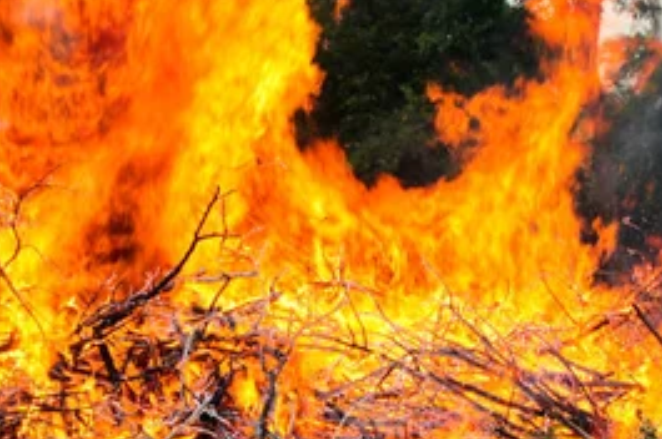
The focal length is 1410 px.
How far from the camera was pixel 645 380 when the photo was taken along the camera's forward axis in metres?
8.72

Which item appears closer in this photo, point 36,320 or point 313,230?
point 36,320

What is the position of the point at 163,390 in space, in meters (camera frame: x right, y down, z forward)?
(-0.91, 0.93, 7.64)

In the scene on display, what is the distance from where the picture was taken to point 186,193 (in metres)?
8.98

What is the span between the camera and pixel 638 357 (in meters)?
8.80

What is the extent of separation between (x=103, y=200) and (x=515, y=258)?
2.87 metres

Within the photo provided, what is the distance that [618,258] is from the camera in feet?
50.0

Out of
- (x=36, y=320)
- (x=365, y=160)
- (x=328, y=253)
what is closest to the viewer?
(x=36, y=320)

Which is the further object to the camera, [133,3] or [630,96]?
[630,96]

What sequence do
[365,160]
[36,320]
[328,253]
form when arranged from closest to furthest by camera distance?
[36,320] → [328,253] → [365,160]

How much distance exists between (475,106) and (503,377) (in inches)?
396

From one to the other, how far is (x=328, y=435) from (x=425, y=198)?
2813 mm

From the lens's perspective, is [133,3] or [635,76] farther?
[635,76]

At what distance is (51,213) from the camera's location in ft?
27.8

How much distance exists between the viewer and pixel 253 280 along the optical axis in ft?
27.8

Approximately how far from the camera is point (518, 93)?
17.9 metres

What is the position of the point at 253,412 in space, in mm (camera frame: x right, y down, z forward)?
(-416, 1036, 7549)

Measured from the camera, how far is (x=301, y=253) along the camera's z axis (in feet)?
30.5

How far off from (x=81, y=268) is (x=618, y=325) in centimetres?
327

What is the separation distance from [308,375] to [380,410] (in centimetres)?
48

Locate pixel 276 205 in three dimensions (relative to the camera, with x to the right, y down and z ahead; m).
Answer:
(-0.37, -0.09, 9.57)

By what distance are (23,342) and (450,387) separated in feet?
7.64

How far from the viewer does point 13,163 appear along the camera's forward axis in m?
8.71
